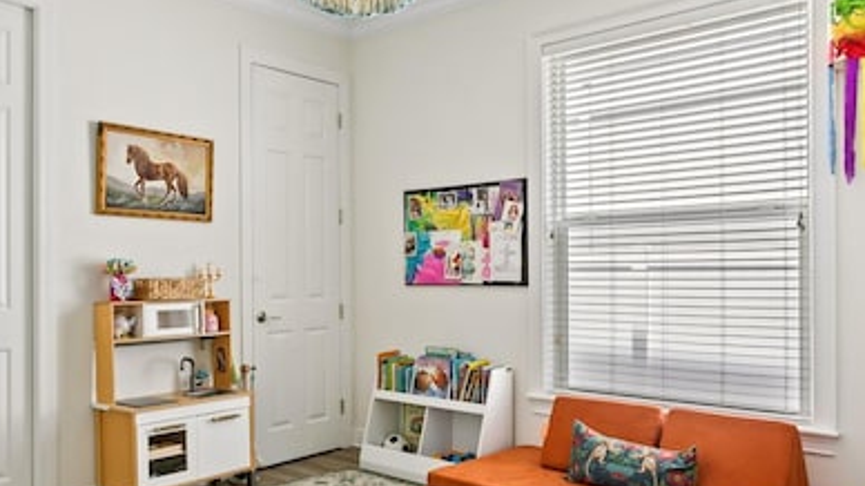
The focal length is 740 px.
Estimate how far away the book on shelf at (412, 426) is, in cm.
448.0
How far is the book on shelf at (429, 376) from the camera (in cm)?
428.5
